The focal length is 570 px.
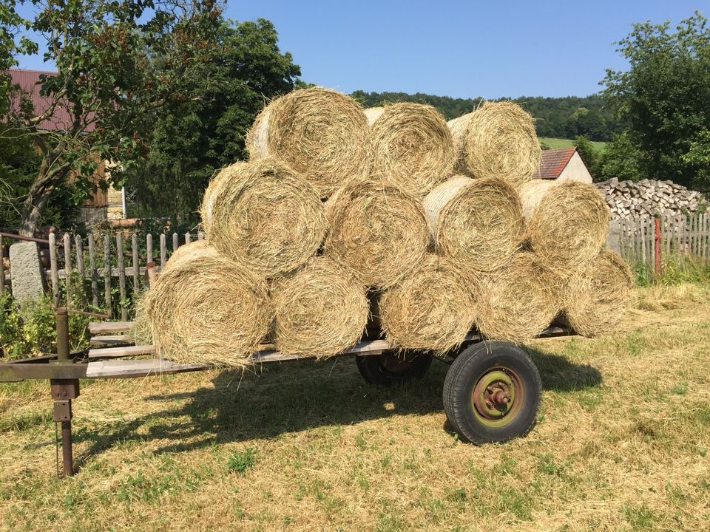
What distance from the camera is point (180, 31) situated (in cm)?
1022

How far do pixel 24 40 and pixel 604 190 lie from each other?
13528 mm

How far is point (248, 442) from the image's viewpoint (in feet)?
16.1

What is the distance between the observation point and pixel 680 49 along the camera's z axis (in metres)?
26.4

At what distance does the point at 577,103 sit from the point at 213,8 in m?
73.8

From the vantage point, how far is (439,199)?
182 inches

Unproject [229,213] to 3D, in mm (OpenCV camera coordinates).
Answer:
(-889, -375, 4035)

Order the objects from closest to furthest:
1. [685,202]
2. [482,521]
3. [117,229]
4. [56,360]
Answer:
[482,521] → [56,360] → [117,229] → [685,202]

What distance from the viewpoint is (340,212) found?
169 inches

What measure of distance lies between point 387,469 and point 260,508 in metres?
1.03

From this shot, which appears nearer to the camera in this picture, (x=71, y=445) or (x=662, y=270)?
(x=71, y=445)

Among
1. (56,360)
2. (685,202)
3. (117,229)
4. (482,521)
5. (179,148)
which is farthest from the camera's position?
(179,148)

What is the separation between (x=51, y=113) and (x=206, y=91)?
36.2 ft

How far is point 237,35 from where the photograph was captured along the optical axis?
24.2 metres

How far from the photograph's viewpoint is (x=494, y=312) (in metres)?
4.66

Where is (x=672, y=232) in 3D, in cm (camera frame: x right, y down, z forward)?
(676, -72, 1212)

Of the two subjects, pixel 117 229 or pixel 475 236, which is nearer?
pixel 475 236

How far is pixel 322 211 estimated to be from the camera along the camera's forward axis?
4.30 metres

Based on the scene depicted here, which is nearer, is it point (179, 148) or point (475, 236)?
point (475, 236)

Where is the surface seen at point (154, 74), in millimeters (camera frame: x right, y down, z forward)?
(-3464, -3298, 9820)

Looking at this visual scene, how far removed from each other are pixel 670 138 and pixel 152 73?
23545 mm

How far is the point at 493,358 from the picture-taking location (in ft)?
15.4

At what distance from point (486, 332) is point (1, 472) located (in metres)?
3.95
